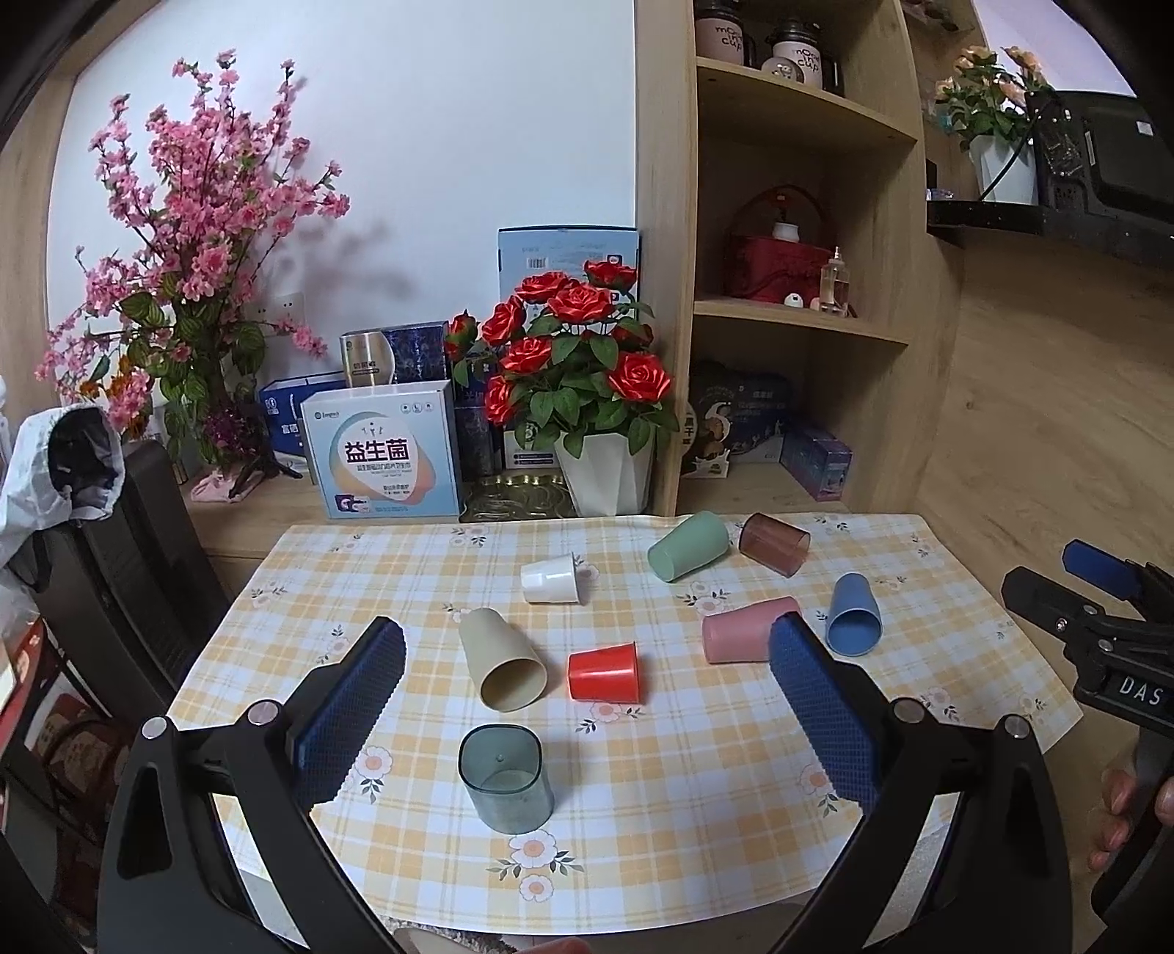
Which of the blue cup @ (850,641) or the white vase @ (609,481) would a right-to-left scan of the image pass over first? The blue cup
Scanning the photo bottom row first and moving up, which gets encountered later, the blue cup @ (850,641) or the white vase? The white vase
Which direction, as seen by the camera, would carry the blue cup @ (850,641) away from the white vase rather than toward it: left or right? Right
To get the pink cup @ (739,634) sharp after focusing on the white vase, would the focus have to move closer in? Yes
